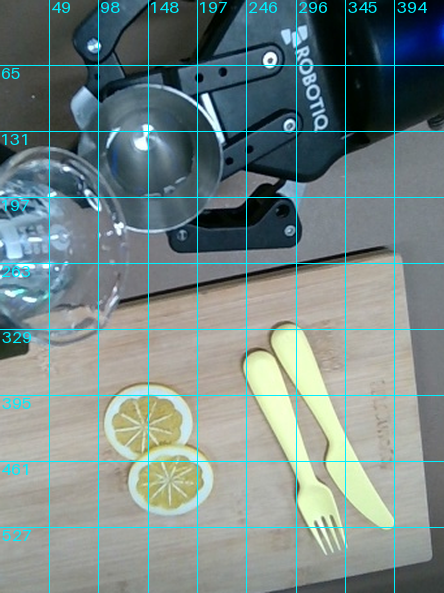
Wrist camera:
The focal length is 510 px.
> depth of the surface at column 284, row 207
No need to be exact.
207 mm
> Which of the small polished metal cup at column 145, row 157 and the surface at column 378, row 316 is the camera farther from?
the surface at column 378, row 316
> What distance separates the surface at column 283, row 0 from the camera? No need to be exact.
169 mm
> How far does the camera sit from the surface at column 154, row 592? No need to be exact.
373 mm
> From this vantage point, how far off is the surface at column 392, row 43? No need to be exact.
165 mm
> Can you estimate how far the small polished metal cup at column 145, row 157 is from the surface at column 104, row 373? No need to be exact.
191 mm
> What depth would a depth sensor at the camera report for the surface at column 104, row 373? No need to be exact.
327 mm
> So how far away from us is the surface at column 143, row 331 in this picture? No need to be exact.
322 mm
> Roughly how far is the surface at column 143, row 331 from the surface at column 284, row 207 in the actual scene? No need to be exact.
150 mm
